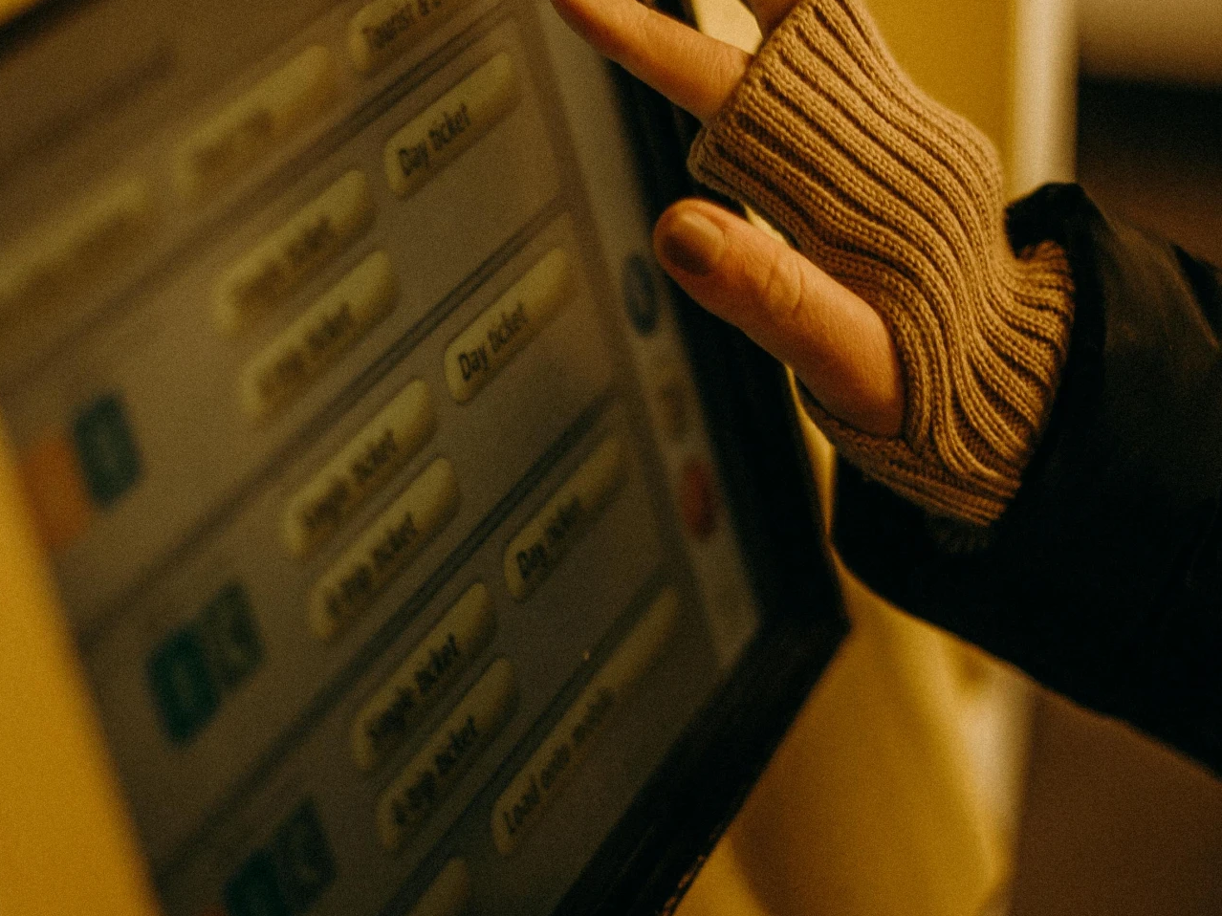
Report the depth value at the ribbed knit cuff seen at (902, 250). Roughly 42 centimeters.
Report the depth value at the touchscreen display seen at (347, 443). Roughly 35 centimeters.
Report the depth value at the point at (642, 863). Roughly 41 centimeters.
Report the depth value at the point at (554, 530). Roughly 40 centimeters.
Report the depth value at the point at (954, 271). Roughly 42 centimeters.
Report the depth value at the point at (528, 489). Roughly 40 centimeters.
